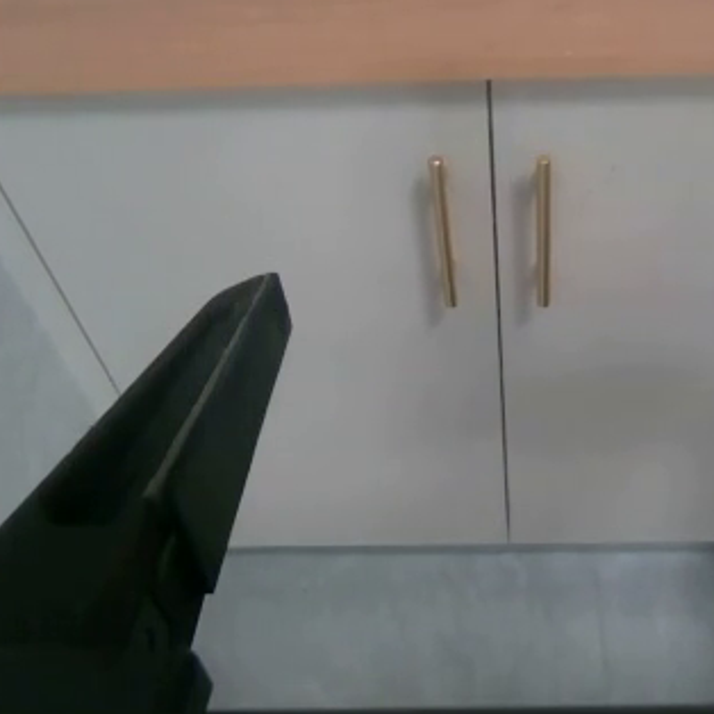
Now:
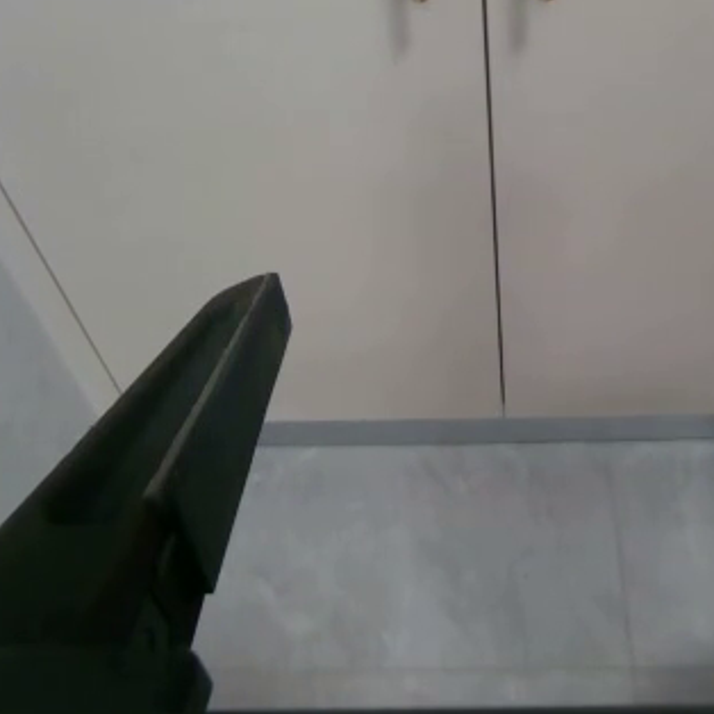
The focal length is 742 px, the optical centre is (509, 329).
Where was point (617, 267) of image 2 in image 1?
[600, 449]
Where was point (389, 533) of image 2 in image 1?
[415, 635]
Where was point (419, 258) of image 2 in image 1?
[444, 443]
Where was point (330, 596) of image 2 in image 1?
[368, 692]
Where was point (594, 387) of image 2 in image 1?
[583, 524]
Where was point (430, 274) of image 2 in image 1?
[452, 453]
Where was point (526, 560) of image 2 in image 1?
[527, 661]
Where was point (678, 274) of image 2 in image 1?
[648, 454]
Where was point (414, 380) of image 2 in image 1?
[437, 520]
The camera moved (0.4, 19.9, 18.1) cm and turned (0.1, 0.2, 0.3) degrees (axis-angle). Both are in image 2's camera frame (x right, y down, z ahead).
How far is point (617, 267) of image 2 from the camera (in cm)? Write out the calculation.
Match in image 1: (600, 449)
Lens distortion: small
Without the rotation = (600, 449) rotated by (-0.1, -0.2, -0.3) degrees = (598, 450)
Parallax in y = 450 - 267 = 183 px
Pixels from centre = 450 - 329 = 121 px
Depth = (focal length * move down - pixels from centre * move ahead) / parallax = (742 * 19.9 - 121 * 18.1) / 183 = (14765.8 - 2190.1) / 183 = 12575.7 / 183 = 68.7 cm
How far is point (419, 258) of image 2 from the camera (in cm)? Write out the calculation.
Match in image 1: (444, 443)
Lens distortion: small
Without the rotation = (444, 443) rotated by (-0.1, -0.2, -0.3) degrees = (442, 445)
Parallax in y = 445 - 258 = 187 px
Pixels from centre = 445 - 329 = 116 px
Depth = (focal length * move down - pixels from centre * move ahead) / parallax = (742 * 19.9 - 116 * 18.1) / 187 = (14765.8 - 2099.6) / 187 = 12666.2 / 187 = 67.7 cm
